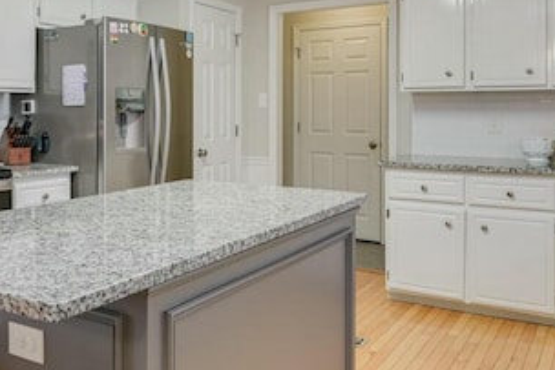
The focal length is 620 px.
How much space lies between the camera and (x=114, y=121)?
3585 mm

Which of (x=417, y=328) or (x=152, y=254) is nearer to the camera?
(x=152, y=254)

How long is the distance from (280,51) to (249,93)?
0.45 meters

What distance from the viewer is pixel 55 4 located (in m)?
3.70

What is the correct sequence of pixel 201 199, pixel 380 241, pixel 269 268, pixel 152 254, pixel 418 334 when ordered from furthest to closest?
pixel 380 241 > pixel 418 334 > pixel 201 199 > pixel 269 268 > pixel 152 254

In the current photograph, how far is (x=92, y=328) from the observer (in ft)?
4.56

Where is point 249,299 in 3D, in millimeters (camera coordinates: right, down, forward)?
(-88, 321, 1820)

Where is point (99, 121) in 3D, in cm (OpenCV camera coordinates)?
(-105, -37, 353)

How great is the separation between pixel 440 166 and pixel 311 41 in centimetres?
241

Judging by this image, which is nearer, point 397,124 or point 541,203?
point 541,203

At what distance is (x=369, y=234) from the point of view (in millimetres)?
5939

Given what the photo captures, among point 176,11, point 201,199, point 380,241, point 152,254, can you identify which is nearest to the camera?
point 152,254

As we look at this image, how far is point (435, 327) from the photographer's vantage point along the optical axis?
151 inches

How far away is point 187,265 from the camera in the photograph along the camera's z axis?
1398mm

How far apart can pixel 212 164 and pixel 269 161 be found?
62cm

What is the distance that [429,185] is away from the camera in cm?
400

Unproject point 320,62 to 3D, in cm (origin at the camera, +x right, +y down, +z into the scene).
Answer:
(40, -117, 588)

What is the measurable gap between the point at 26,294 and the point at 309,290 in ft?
4.05

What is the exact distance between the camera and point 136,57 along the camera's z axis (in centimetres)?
370

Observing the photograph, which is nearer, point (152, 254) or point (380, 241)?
point (152, 254)

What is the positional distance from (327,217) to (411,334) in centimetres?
175

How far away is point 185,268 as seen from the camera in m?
1.39

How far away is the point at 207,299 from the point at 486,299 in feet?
9.16
